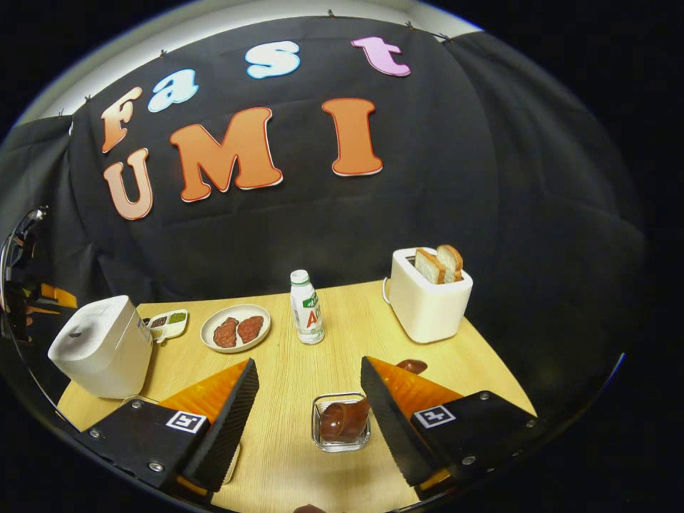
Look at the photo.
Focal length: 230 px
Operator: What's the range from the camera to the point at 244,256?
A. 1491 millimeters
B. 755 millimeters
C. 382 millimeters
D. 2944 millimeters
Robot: B
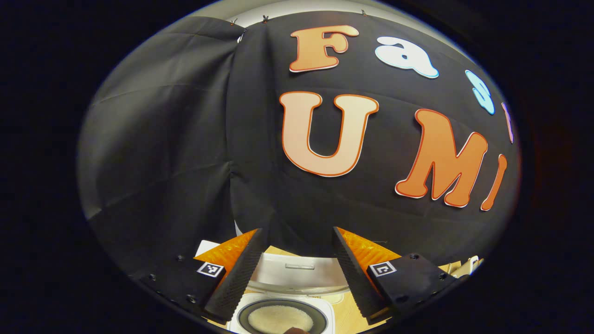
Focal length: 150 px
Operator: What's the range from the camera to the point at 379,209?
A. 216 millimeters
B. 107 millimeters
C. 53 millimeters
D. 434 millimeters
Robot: D
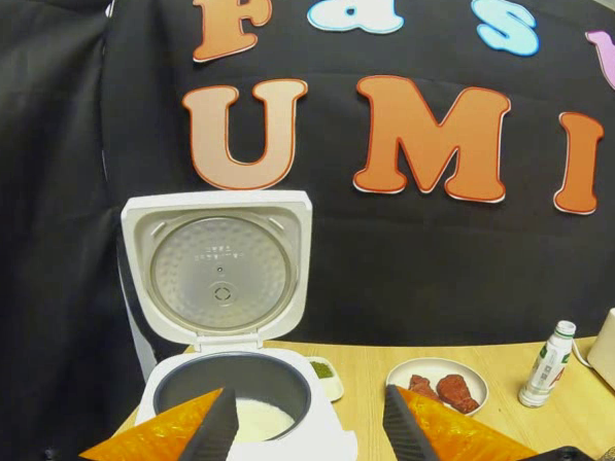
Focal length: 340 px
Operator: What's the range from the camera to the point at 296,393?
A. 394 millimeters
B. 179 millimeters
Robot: A
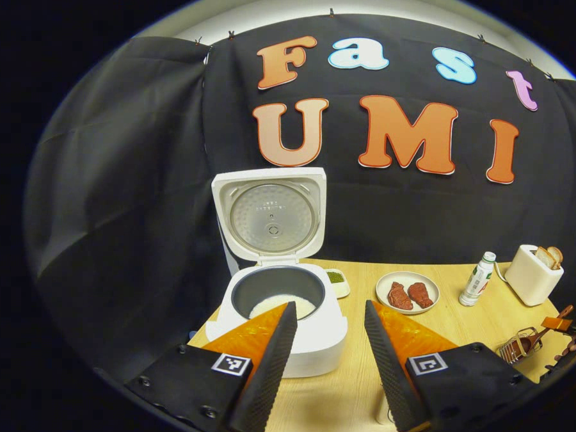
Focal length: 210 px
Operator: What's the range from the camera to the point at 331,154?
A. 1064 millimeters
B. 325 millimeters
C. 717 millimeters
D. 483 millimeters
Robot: C
